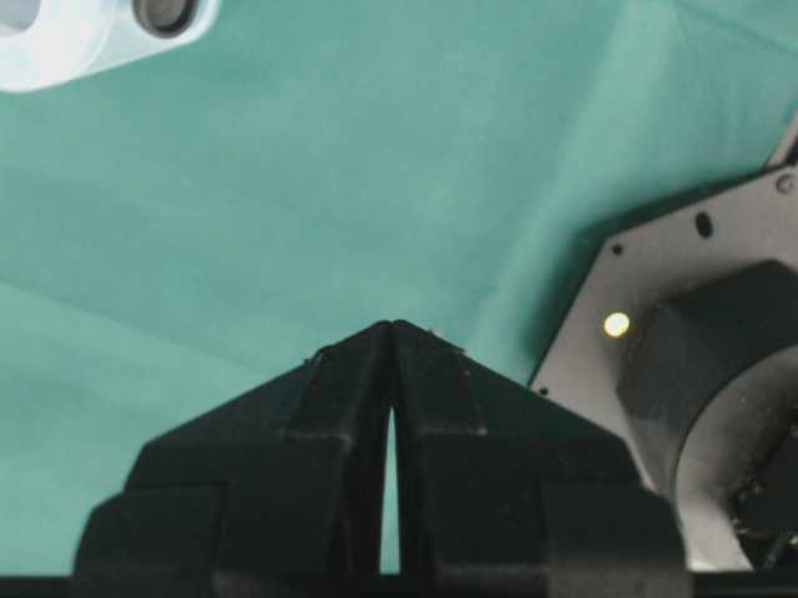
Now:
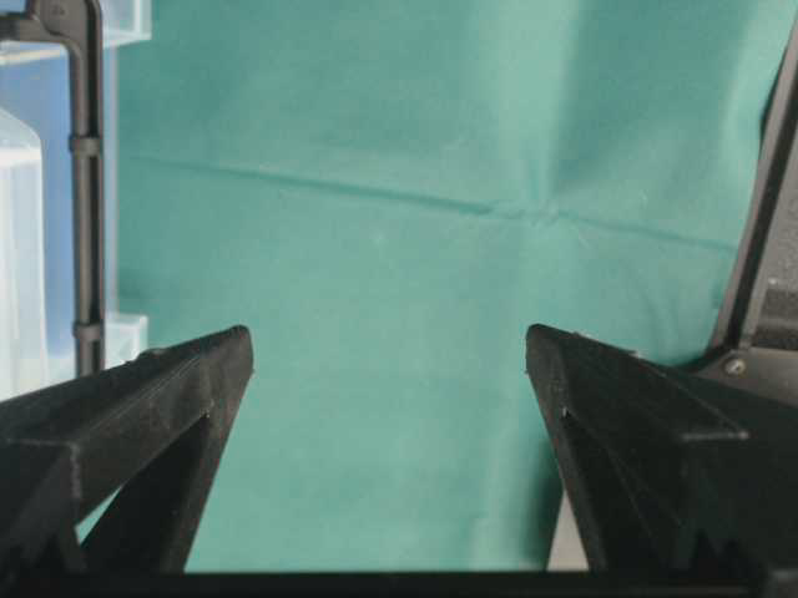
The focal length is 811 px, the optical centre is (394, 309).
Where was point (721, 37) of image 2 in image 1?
out of view
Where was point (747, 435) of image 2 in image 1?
on the gripper
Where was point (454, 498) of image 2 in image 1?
[475, 267]
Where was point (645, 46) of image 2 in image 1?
out of view
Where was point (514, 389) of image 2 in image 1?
[566, 164]
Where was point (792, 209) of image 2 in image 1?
out of view
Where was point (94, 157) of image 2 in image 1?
out of view
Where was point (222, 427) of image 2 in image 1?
on the gripper
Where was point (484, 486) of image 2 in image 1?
[508, 261]
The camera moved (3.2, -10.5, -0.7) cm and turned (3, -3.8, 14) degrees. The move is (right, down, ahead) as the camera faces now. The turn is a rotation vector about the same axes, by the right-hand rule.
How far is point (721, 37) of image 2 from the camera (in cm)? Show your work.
Match in image 1: out of view, so can't triangulate
Depth ~ 32.7 cm
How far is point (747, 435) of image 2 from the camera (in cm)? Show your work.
Match in image 1: it moves with the camera, so can't triangulate
Depth ~ 9.1 cm
